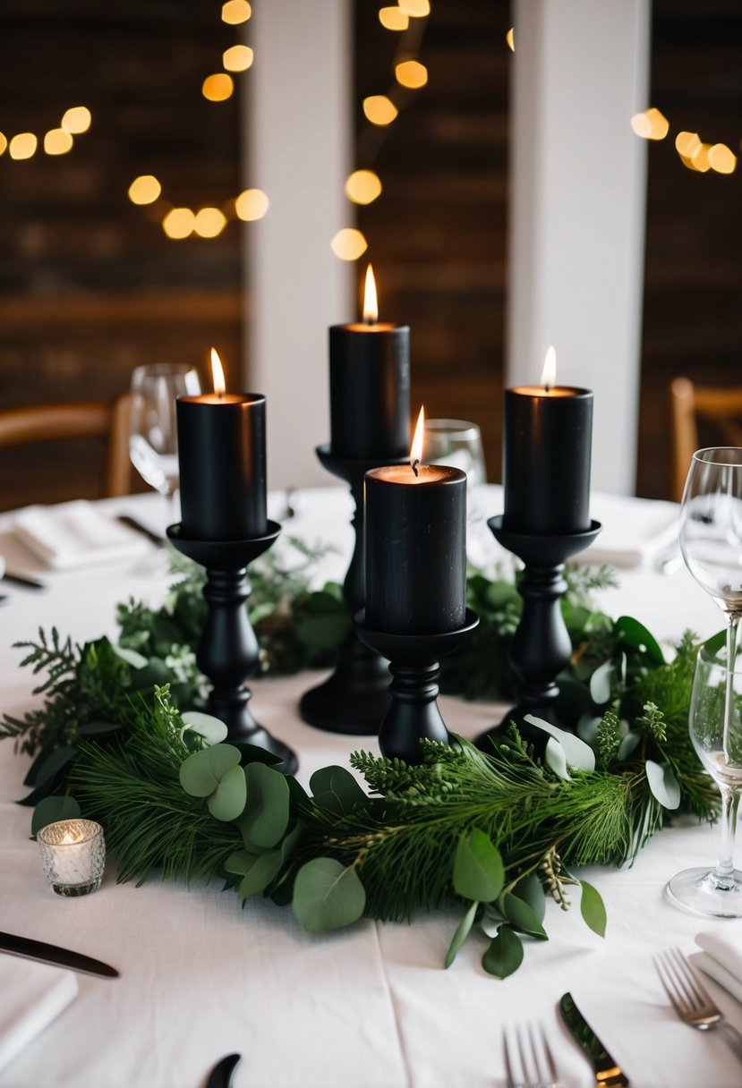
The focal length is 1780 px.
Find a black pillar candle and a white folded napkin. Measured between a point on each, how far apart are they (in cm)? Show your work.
Black pillar candle: at (369, 386), depth ≈ 147.4 cm
White folded napkin: at (76, 535), depth ≈ 197.1 cm
Offset in the image plane ≈ 34.6 cm
Depth offset = 197.1 − 147.4 = 49.7 cm
Distance = √(offset in the image plane² + depth offset²) = √(34.6² + 49.7²) = 60.6 cm
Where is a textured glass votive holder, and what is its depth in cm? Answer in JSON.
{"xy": [73, 855], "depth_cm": 123.9}
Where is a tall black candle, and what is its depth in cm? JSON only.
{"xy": [414, 549], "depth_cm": 125.9}
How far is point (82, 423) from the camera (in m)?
2.487
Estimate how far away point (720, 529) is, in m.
1.246
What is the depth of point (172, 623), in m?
1.566
